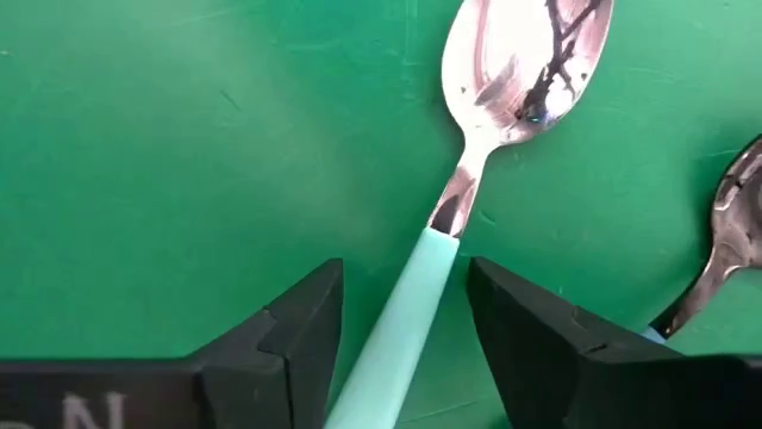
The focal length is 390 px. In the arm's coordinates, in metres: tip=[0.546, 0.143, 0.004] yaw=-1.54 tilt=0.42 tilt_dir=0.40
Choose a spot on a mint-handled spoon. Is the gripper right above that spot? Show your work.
Mint-handled spoon: pixel (419, 286)
Where the gripper would land: (416, 278)
Offset right in the image ≈ 0.001 m
Offset up in the image ≈ 0.000 m
Image right, in the arm's axes = (cos(yaw), sin(yaw)) = (cos(-1.54), sin(-1.54)) = (0.031, -1.000)
Image up, in the arm's axes = (-sin(yaw), cos(yaw)) = (1.000, 0.031)
Move = offset right × image right + offset up × image up = 0.001 × (0.031, -1.000) + 0.000 × (1.000, 0.031) = (0.000, -0.001) m
Target = tip + move = (0.546, 0.143) + (0.000, -0.001) = (0.546, 0.142) m
Distance to move = √(0.000² + (-0.001)²) = 0.001 m
Lined up (within 0.02 m)? 0.001 < 0.02, so yes
